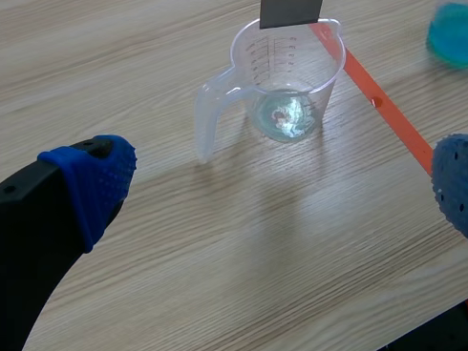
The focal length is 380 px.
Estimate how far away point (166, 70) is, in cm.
42.0
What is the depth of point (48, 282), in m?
0.083
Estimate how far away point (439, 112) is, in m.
0.371
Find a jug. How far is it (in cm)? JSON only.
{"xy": [284, 70], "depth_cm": 37.6}
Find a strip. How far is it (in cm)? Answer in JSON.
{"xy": [417, 146], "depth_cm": 35.0}
